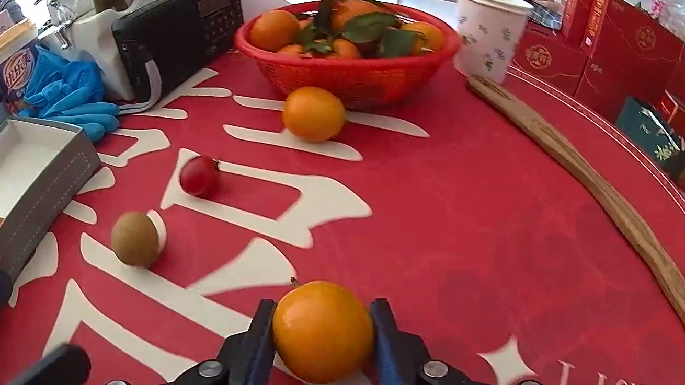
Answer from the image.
Ranking the brown fruit and the small orange by distance from the camera, which comes out farther? -> the brown fruit
Tell me the width of the small orange in the real world. -> 3.2 centimetres
what depth is the red bench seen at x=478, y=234 at -> 14.9 centimetres
